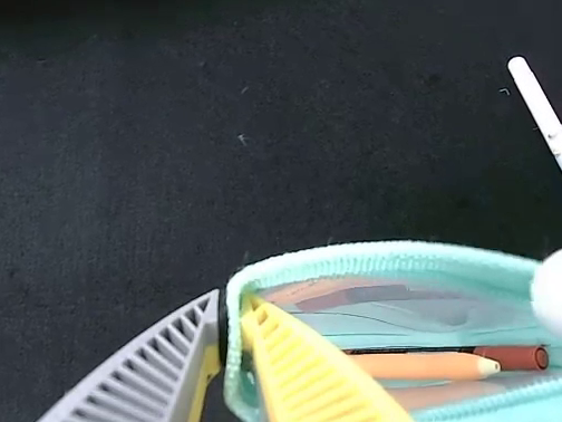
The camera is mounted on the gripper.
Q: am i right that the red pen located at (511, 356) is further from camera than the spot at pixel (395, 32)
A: No.
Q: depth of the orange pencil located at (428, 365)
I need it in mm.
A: 151
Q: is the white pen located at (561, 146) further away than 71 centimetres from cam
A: No.
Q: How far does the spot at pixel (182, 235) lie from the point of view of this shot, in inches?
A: 11.4
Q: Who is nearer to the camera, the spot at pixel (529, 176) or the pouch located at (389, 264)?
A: pouch located at (389, 264)
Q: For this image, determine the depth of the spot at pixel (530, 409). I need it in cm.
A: 13.4
